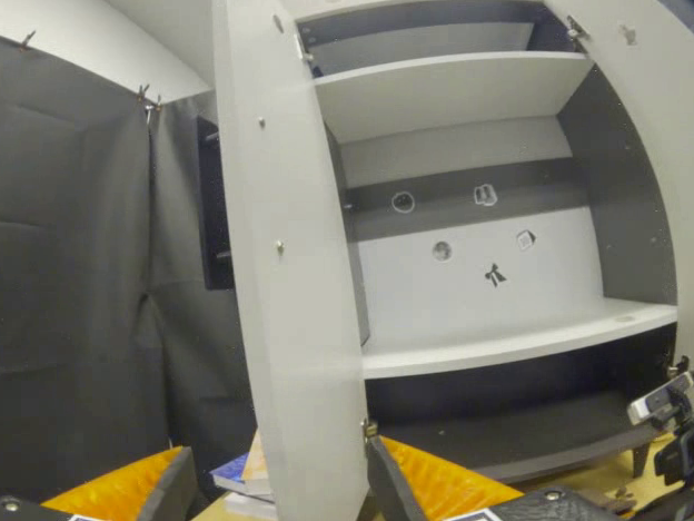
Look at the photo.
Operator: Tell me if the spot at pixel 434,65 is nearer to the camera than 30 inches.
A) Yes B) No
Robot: A
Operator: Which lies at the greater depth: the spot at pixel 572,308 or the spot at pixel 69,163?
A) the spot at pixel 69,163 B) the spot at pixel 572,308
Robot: A
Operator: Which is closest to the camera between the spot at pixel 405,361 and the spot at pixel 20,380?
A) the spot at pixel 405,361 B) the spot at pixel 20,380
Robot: A
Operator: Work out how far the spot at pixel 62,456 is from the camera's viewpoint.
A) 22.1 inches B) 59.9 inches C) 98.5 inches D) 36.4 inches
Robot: A
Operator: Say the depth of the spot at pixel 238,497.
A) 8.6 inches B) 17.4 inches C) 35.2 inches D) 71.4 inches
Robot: B
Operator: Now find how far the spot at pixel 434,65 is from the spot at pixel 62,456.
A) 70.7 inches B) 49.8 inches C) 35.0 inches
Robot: B
